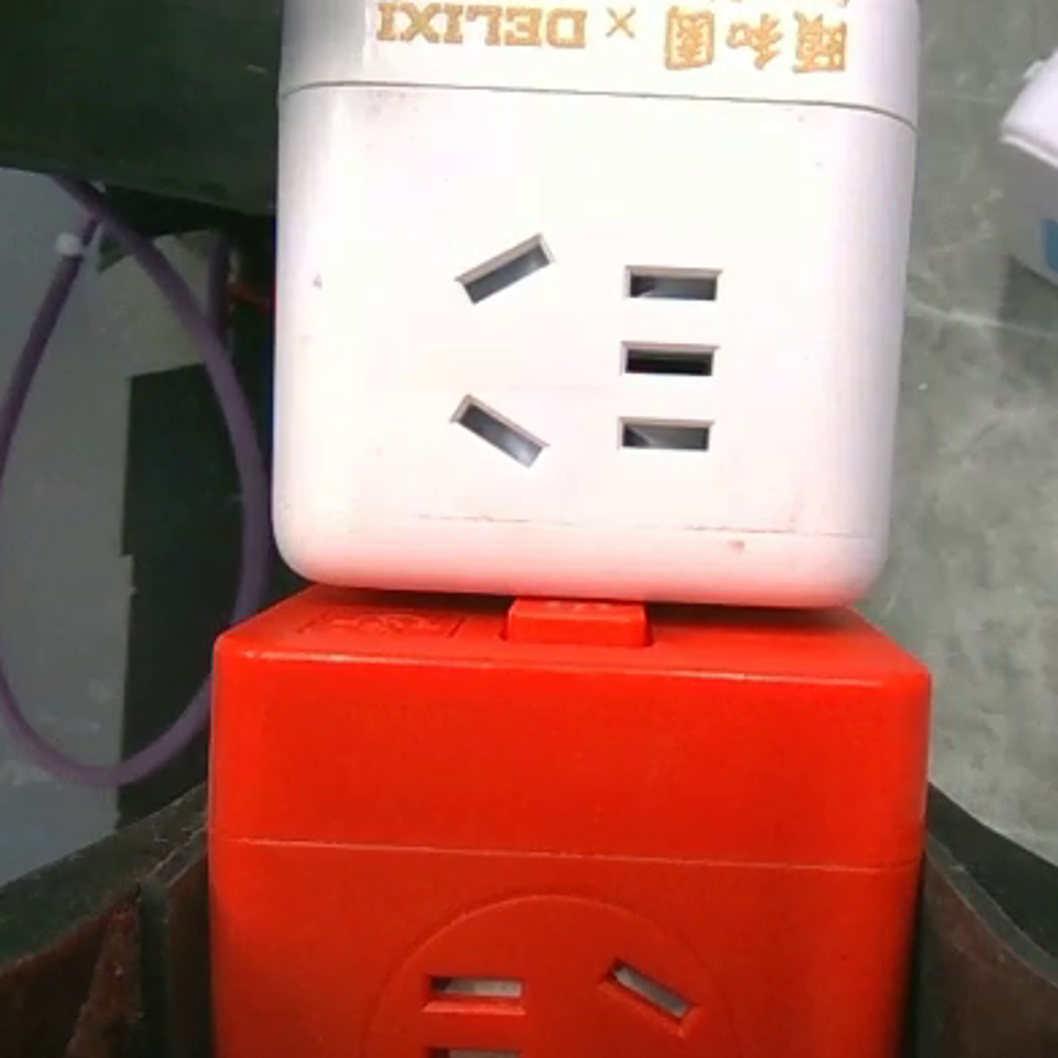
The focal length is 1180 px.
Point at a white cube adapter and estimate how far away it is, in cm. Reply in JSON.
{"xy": [599, 142], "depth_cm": 9.9}
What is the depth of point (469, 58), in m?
0.098
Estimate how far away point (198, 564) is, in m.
0.398
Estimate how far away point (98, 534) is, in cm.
41.4
